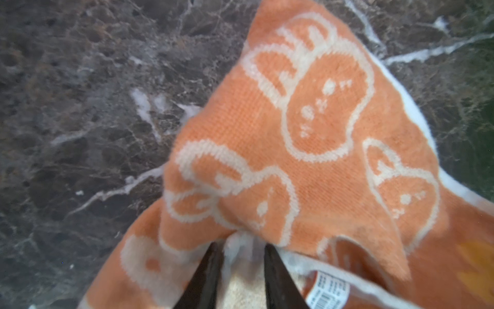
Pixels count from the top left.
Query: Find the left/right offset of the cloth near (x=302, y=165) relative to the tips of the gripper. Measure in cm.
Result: Roughly 2.7 cm right.
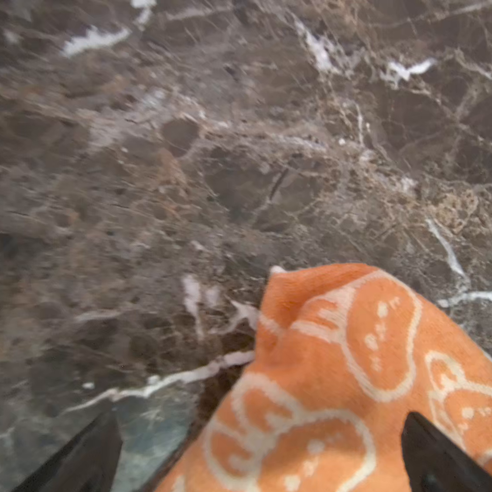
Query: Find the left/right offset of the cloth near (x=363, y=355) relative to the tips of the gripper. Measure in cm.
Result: Roughly 4.4 cm right.
